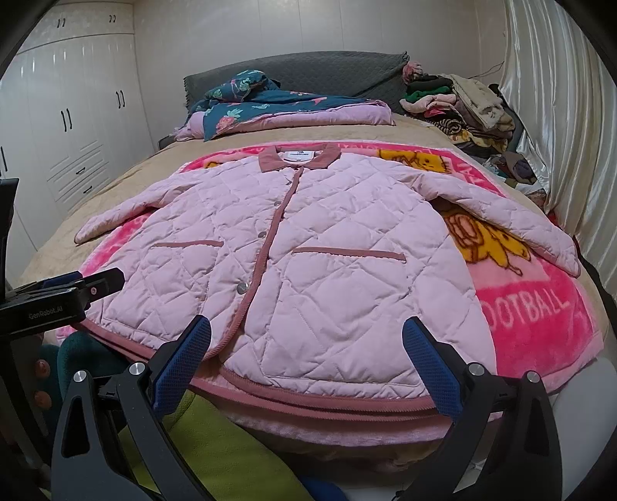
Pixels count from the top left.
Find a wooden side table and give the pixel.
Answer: There isn't a wooden side table in this view.
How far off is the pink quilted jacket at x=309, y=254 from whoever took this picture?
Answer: Looks like 28.8cm.
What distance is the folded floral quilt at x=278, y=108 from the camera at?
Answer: Roughly 127.2cm.
